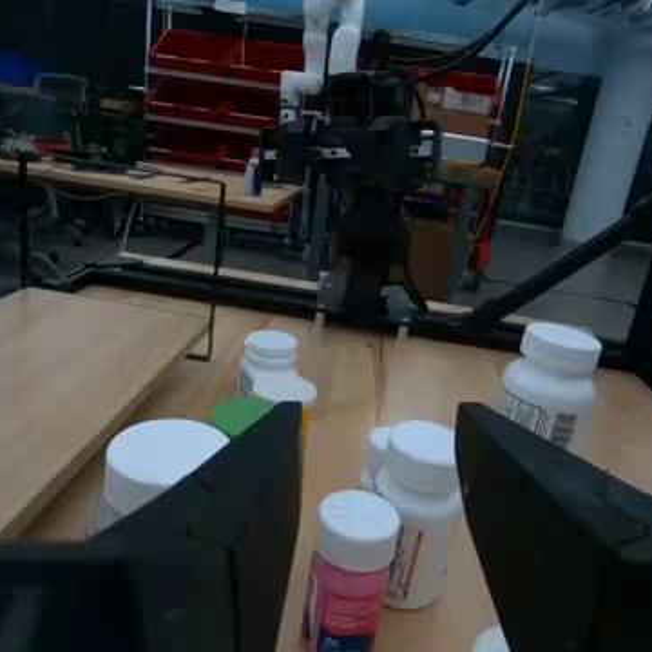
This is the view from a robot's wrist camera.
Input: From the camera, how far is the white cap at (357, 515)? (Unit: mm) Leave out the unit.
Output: 276
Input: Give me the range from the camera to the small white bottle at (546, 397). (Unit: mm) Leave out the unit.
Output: 396
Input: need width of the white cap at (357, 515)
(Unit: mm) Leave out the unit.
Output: 36
